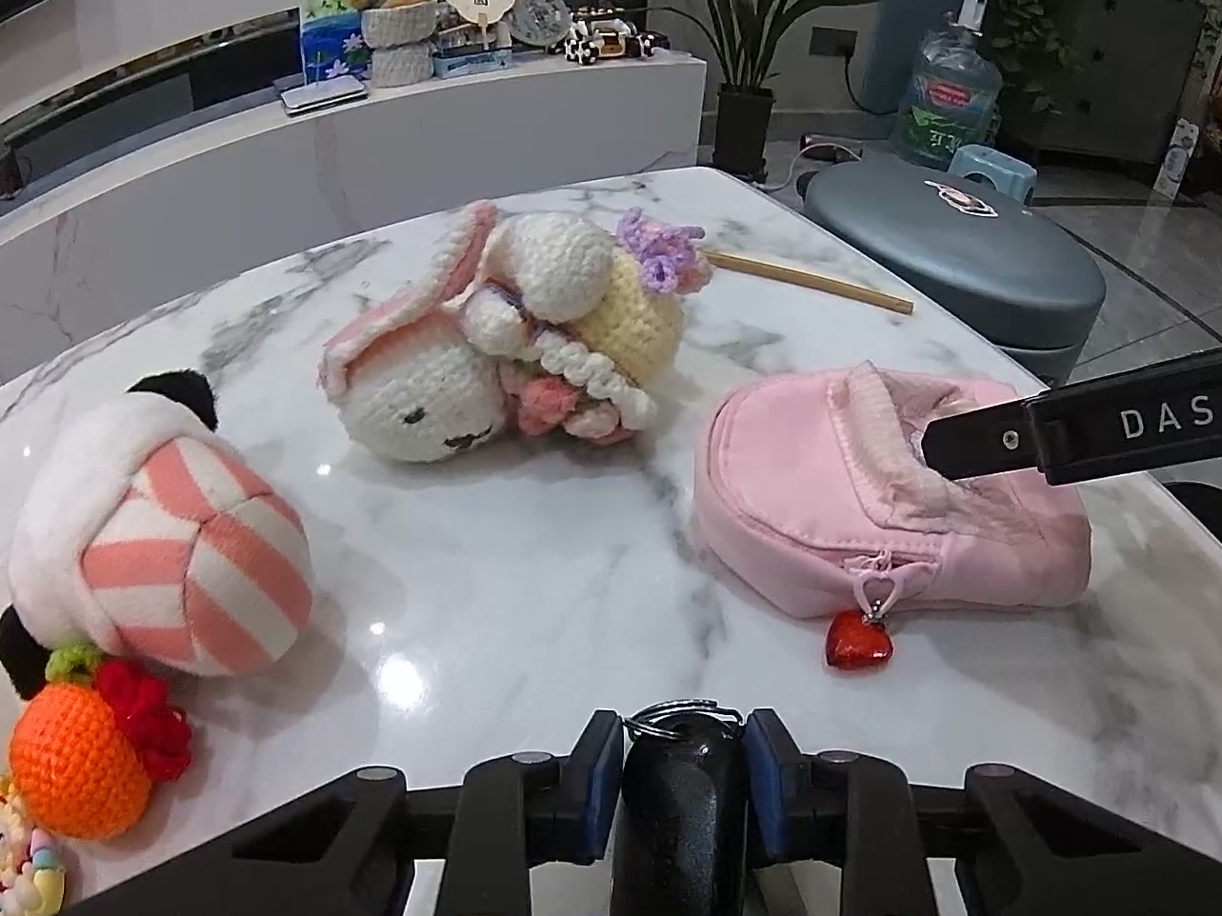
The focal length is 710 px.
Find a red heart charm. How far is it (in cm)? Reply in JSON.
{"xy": [860, 640], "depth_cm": 19.4}
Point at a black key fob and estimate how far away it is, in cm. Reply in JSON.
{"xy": [679, 814], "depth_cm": 12.8}
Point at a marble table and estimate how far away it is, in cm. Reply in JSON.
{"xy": [515, 581], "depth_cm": 20.7}
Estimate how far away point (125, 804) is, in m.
0.126
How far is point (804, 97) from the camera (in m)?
1.685
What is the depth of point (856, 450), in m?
0.202
